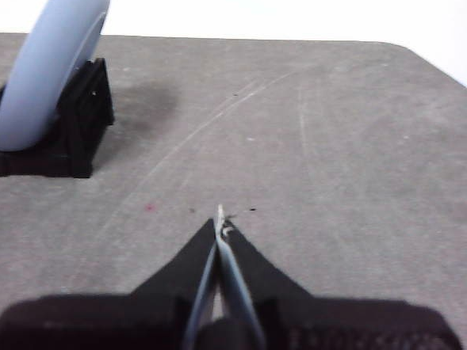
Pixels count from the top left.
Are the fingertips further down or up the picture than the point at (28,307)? up
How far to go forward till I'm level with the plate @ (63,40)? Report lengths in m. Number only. 0.158
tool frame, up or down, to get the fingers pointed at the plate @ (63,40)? up
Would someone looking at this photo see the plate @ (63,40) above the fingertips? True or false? true
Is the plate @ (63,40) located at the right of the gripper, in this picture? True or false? false
